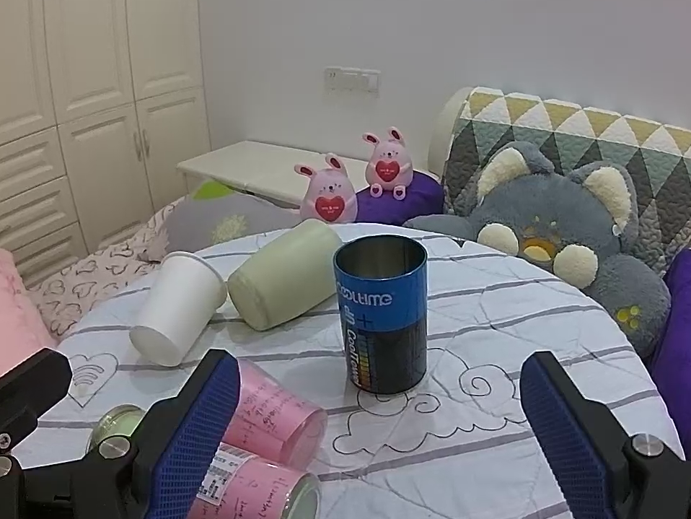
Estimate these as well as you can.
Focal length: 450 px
(1) If the robot kept only the left half of the image, would the white paper cup at pixel (179, 307) still be visible?
Solution: yes
(2) Once the picture is rotated 180 degrees, which would have the larger top-origin y pixel value, the white paper cup at pixel (179, 307) or the small pink cup at pixel (278, 416)?
Solution: the white paper cup
(3) The white paper cup at pixel (179, 307) would end up on which side, right or left, if the picture were turned through 360°?
Solution: left
(4) Would a camera move just long enough to touch the pale green cup at pixel (282, 275) be too short to touch the small pink cup at pixel (278, 416)?
Solution: no
